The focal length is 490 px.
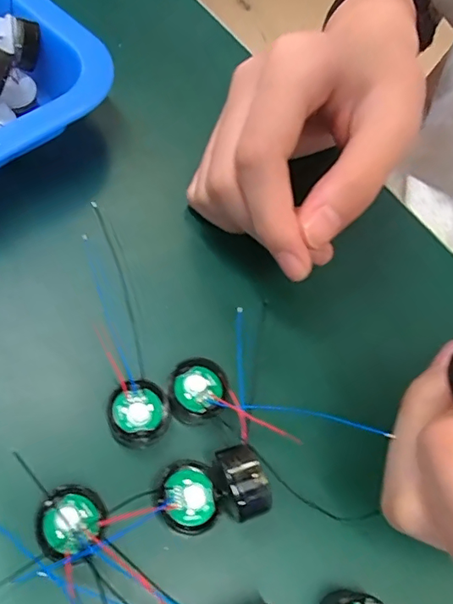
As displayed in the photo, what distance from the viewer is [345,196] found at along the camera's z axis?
17.3cm

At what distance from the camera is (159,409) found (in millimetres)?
162

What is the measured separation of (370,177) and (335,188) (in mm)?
13

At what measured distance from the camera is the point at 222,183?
0.17 metres

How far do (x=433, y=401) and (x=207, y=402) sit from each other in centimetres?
6.6

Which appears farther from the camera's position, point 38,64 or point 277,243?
point 38,64

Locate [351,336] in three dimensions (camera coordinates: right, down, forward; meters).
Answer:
(0.045, 0.012, 0.195)

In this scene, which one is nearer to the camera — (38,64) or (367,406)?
(367,406)

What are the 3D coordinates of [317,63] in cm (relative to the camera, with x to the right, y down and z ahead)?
(2.9, -8.0, 16.6)

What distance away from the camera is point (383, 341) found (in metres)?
0.19

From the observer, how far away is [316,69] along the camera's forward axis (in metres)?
0.17

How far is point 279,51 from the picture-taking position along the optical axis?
16.8 centimetres

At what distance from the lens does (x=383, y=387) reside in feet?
0.60

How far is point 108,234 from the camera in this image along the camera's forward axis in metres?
0.16

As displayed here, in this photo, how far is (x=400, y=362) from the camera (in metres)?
0.19

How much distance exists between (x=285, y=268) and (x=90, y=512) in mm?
100

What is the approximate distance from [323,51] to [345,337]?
10.2cm

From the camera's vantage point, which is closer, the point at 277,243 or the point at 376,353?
the point at 277,243

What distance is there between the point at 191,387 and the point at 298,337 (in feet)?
0.16

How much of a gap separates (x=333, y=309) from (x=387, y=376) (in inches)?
1.21

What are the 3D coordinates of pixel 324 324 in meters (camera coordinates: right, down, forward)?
(0.036, 0.008, 0.197)
